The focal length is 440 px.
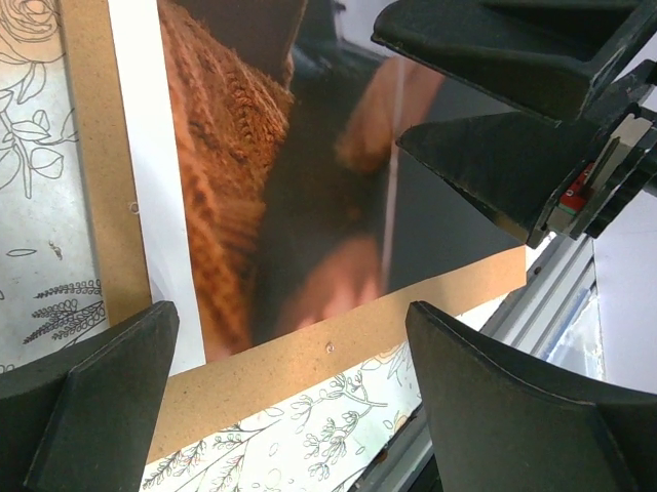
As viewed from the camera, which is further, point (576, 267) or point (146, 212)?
point (576, 267)

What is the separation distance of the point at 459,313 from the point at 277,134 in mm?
175

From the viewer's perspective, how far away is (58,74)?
0.416ft

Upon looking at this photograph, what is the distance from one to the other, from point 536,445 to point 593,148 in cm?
14.8

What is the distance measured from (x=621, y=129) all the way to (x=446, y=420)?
0.10m

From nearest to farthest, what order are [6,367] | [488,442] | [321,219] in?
[488,442] → [6,367] → [321,219]

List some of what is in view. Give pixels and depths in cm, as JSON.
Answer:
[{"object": "board", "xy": [344, 354], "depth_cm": 21.5}]

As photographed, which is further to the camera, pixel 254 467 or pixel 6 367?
pixel 254 467

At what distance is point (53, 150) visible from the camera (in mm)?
127

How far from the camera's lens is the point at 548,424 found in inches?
2.69

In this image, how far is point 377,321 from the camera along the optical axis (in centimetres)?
23.1

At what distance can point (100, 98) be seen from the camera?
13.1 centimetres

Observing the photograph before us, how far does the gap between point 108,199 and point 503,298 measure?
292mm

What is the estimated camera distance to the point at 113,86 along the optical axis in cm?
13.3

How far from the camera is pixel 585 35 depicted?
0.13m

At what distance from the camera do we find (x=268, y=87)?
17.5cm

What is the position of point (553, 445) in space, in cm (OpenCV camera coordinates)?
(3.3, 3.0, 6.7)

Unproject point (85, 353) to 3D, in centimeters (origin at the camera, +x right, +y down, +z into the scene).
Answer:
(-5.2, 2.3, 9.0)
